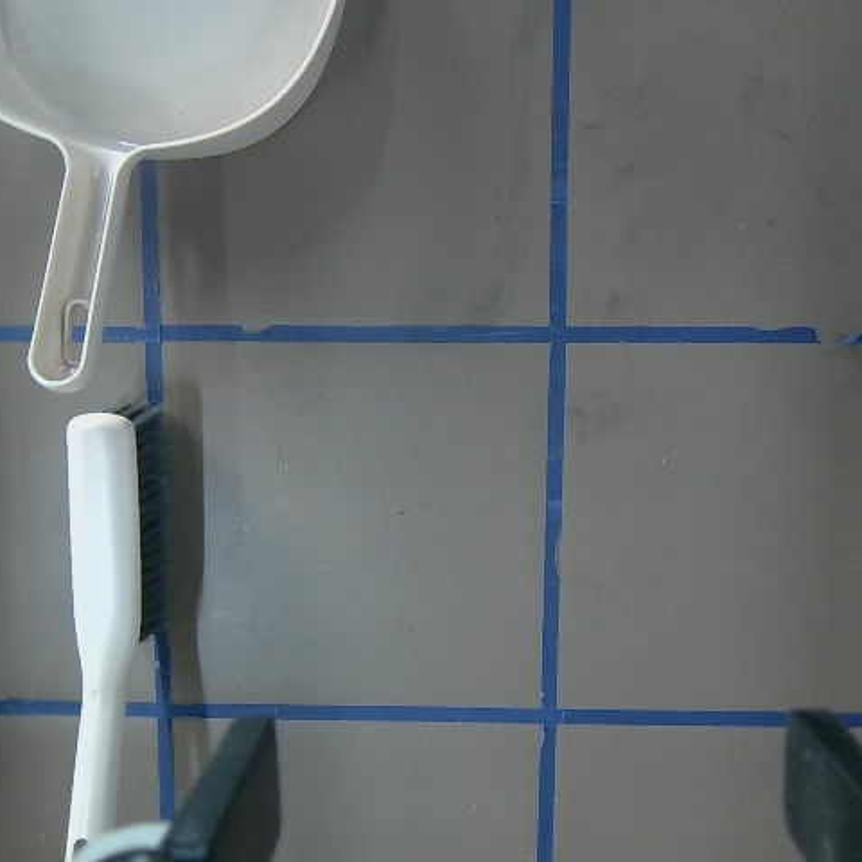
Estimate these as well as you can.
Where is the dustpan handle at (x=88, y=225) left-right relative to the gripper fingers, and how far? Report lengths in cm. Count right as positive. -> -21.7
How much approach distance remains between the fingertips and the dustpan handle at (x=88, y=225)? Report lengths in cm. -> 30.4
Vertically, in the gripper's view, how far is the dustpan handle at (x=88, y=225) from the jaws' center line? Report lengths in cm. Count down as positive. -> -14.2
